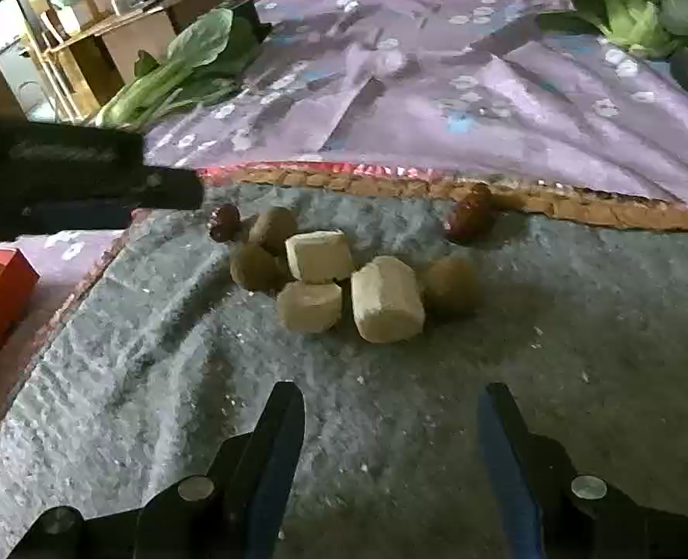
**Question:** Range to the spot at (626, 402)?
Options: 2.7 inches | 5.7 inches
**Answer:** 5.7 inches

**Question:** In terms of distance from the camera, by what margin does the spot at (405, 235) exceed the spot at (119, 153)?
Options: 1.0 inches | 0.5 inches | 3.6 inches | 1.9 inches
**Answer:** 3.6 inches

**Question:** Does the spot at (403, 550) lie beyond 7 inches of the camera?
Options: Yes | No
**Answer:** No

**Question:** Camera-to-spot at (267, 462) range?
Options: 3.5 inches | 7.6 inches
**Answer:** 3.5 inches

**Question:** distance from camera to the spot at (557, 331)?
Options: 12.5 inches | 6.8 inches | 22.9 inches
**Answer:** 6.8 inches

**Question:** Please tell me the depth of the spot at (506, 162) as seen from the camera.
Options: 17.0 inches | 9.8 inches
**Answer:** 9.8 inches

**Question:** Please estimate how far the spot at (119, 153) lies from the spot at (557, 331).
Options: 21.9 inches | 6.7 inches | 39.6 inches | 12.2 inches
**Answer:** 6.7 inches

